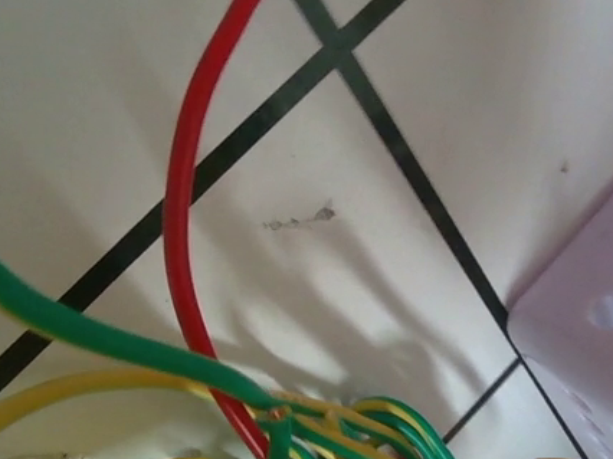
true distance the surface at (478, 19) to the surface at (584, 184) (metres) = 0.05
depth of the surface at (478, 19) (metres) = 0.10
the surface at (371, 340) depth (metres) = 0.12
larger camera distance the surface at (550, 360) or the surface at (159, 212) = surface at (550, 360)
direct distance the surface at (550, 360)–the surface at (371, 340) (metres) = 0.04
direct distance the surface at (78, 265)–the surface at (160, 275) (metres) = 0.01
